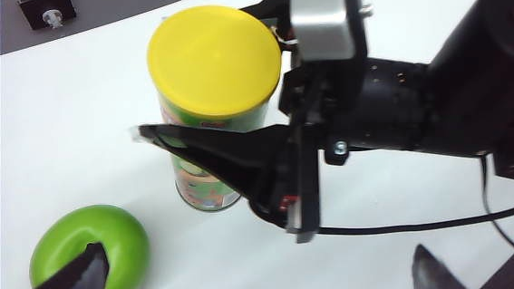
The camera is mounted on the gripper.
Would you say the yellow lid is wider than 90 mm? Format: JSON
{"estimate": false}
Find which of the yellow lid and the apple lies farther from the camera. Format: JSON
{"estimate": "apple"}
